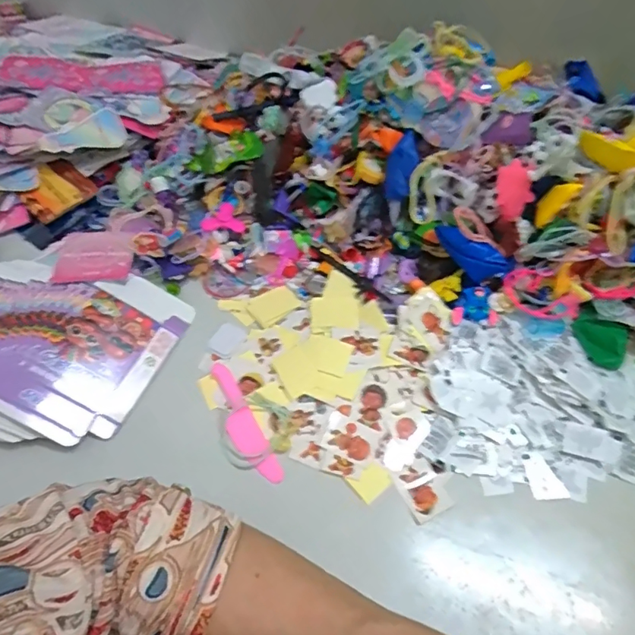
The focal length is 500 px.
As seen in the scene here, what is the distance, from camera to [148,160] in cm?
52.1

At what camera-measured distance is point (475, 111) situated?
17.50 inches

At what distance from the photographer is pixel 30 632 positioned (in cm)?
19.5

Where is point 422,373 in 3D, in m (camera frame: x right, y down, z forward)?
(0.087, 0.046, 0.411)

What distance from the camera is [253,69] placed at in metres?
0.50

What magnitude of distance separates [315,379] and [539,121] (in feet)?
0.95

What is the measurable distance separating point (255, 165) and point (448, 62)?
0.20m

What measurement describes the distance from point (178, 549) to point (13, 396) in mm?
211

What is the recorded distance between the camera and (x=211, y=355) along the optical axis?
1.376 ft

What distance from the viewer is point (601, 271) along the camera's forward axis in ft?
1.40

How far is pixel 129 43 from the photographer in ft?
2.09

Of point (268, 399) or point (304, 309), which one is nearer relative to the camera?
point (268, 399)

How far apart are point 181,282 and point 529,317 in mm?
312

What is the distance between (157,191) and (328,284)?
19.5 centimetres

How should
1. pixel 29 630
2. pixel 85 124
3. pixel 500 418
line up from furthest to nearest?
1. pixel 85 124
2. pixel 500 418
3. pixel 29 630

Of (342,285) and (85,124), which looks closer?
(342,285)

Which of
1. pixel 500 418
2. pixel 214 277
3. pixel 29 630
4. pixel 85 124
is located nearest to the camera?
pixel 29 630

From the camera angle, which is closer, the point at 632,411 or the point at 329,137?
the point at 632,411

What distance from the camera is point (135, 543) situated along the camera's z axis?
233 millimetres

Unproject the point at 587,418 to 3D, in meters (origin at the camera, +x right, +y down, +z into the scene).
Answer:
(0.205, 0.077, 0.379)

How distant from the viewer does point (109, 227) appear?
0.50m

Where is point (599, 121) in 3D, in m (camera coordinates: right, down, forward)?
(0.271, -0.188, 0.479)

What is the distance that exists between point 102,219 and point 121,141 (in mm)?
84
